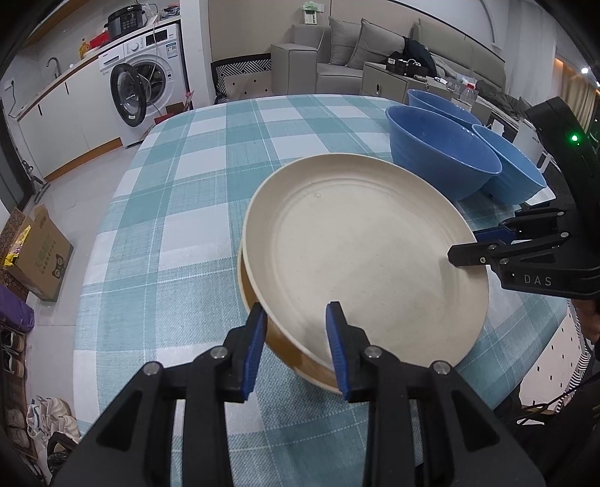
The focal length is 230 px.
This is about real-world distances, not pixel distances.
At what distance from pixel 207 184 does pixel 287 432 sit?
0.277 m

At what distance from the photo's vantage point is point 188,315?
169 millimetres

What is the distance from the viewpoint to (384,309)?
153 mm

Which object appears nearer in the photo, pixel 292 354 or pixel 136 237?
pixel 292 354

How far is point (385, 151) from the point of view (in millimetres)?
334

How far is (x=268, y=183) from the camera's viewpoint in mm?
173

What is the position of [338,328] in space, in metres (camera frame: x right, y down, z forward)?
(0.018, 0.035, 0.096)

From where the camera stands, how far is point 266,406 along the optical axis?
13.1 centimetres

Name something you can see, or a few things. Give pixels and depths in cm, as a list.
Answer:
- tan-brown plate (285, 352): 12.2 cm

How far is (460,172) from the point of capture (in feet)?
0.593

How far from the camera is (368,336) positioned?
14.0cm

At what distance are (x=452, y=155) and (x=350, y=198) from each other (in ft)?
0.731

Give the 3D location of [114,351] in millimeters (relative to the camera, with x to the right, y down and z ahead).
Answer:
(-163, 91, 140)

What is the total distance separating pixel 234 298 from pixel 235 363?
112 mm

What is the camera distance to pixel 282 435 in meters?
0.118

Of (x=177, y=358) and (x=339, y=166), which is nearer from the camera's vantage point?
(x=177, y=358)

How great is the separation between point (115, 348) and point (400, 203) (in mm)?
302

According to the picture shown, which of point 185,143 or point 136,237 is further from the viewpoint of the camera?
point 185,143
